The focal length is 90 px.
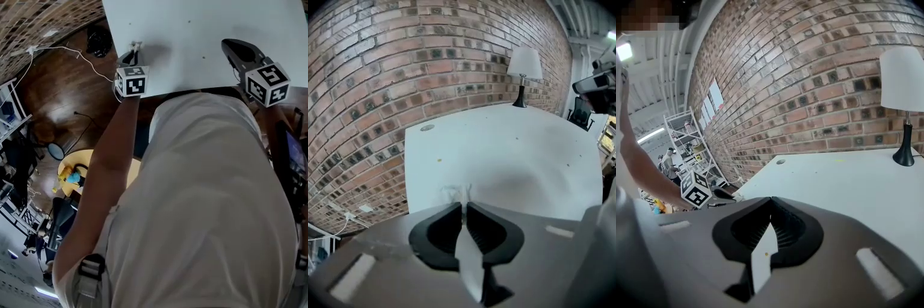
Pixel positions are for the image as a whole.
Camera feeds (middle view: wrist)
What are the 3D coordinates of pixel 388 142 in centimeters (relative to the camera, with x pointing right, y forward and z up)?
(-35.2, 36.9, 5.7)

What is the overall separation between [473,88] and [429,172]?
0.49 meters

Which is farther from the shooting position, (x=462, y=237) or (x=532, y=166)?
(x=532, y=166)

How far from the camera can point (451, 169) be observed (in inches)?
6.62

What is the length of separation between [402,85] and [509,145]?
1.454 ft

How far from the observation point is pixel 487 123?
313mm

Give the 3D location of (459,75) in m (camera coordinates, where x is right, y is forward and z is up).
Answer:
(-0.009, 0.363, 0.380)

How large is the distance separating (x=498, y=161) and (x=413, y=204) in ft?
0.54

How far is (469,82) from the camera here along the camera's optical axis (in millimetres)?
405

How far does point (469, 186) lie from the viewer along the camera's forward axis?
0.14m

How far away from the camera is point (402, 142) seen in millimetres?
405

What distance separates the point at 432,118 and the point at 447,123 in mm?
124

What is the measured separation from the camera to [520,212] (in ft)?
0.32

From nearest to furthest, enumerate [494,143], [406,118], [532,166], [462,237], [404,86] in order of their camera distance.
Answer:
[462,237] → [532,166] → [494,143] → [404,86] → [406,118]

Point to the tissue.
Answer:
(460,192)

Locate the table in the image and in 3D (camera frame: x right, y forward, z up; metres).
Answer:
(507, 150), at (0.102, 0.192, 0.008)

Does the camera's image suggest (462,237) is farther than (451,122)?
No

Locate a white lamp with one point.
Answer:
[524, 72]

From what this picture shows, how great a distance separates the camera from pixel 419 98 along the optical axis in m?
0.34

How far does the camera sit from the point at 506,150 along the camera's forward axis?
0.631ft
